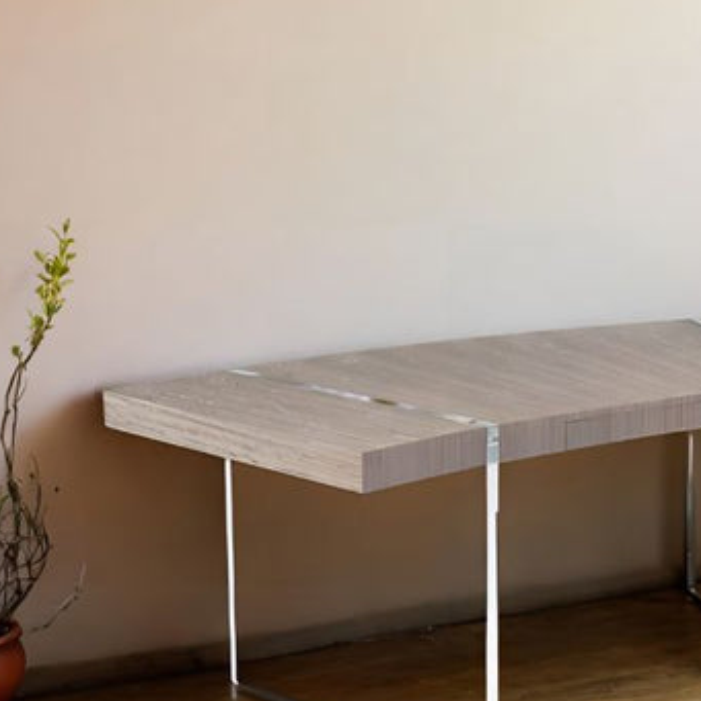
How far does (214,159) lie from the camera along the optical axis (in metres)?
3.41

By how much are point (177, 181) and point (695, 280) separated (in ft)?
4.00

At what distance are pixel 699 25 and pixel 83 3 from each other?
53.8 inches

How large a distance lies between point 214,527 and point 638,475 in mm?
984

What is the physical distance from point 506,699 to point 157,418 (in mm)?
791

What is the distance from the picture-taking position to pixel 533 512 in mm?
3875

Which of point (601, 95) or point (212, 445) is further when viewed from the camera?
point (601, 95)

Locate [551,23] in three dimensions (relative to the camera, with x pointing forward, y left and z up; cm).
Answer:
(375, -40, 64)

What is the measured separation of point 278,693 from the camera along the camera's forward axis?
338 centimetres

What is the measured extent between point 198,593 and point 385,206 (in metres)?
0.80

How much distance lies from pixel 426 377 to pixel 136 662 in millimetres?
738

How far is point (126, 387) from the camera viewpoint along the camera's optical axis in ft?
10.9

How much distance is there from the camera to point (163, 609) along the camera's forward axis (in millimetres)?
3476

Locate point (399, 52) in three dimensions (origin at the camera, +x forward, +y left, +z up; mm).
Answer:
(3585, -93, 562)

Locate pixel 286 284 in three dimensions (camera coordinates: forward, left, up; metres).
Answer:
(3.53, 0.12, 0.12)

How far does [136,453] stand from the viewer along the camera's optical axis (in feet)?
11.2

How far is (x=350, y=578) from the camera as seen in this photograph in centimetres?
368

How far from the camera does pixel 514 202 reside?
12.3 ft

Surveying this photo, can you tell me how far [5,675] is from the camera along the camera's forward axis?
3141mm

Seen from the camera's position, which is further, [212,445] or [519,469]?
[519,469]
